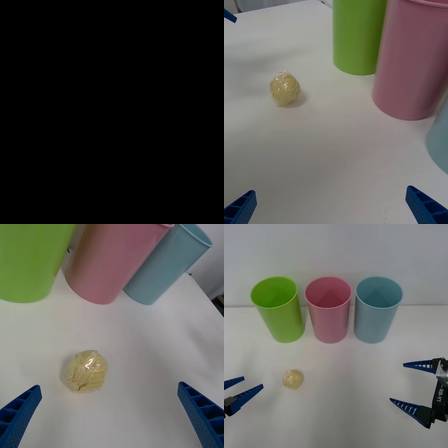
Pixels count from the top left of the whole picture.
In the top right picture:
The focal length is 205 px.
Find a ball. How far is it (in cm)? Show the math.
Position in the image: (285, 89)
Edge pixels: (274, 100), (295, 78)
Size in pixels = √((295 − 274)² + (100 − 78)²) = 30 px
True size ≈ 6.4 cm
Distance = focal length × true size ÷ size in pixels = 205 × 6.4 ÷ 30 = 43.7 cm
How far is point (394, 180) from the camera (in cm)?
33.6
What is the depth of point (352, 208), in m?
0.307
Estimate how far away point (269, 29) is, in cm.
71.0
